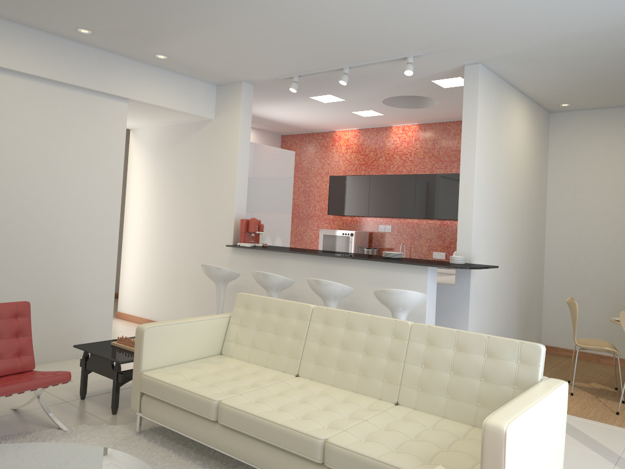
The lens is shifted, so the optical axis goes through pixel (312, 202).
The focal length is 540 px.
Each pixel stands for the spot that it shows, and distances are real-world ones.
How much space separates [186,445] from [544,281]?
5.36 meters

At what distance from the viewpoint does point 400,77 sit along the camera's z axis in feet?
19.8

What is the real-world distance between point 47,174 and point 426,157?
5360mm

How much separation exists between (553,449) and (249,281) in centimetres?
405

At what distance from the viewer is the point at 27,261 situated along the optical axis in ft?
16.9

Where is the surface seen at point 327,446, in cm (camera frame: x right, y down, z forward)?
(7, 120, 265)

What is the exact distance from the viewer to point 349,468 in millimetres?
2563

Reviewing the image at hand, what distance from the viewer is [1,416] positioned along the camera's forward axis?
3.89 m

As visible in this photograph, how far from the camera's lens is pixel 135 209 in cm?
775

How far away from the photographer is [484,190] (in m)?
5.50

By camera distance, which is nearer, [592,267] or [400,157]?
[592,267]

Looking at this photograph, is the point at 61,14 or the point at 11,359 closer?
the point at 11,359

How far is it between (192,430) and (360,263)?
8.12 feet

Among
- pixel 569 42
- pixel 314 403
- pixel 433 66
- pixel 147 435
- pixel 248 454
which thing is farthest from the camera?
pixel 433 66

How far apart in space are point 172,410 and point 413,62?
12.8 feet

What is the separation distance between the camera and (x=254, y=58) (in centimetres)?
562

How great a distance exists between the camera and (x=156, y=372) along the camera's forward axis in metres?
3.67

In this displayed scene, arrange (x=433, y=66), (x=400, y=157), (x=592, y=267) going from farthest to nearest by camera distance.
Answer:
1. (x=400, y=157)
2. (x=592, y=267)
3. (x=433, y=66)

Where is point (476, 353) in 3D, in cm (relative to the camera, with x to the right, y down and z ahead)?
(93, 86, 307)

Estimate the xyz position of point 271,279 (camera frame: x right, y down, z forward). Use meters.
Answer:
(-0.41, 0.76, 5.32)

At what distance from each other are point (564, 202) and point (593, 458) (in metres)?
4.05

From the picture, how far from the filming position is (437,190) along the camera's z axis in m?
7.84

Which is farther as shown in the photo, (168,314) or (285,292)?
(168,314)
